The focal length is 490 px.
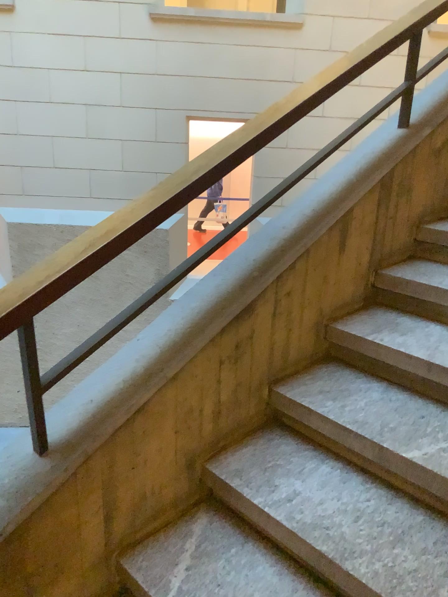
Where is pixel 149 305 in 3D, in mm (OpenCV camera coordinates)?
(-234, 43, 1566)

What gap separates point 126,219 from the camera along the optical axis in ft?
4.10

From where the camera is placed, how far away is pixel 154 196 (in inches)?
51.5

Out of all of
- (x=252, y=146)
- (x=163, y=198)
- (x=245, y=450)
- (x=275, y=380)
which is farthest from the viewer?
(x=275, y=380)

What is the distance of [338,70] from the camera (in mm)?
1738

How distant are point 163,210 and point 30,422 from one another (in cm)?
64

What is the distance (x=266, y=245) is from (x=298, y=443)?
2.26ft

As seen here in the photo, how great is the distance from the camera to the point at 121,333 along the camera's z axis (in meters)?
1.40

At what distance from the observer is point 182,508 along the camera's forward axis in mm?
1554

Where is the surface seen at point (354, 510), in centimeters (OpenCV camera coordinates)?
(37, 61, 138)

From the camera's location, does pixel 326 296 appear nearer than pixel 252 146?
No

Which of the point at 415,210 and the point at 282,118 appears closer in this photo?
the point at 282,118

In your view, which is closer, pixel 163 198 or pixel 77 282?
pixel 77 282

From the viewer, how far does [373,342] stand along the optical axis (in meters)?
1.77

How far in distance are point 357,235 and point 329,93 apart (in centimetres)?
54

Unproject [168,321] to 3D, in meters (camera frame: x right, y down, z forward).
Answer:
(-0.17, 0.09, 1.57)

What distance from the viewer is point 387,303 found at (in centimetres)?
205

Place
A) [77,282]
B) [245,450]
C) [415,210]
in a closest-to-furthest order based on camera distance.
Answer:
[77,282] → [245,450] → [415,210]

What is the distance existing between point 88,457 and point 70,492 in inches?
3.8

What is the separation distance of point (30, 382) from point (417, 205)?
1755mm

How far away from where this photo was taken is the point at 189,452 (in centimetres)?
153

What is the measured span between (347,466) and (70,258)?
1.05 m

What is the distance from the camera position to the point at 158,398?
139 cm
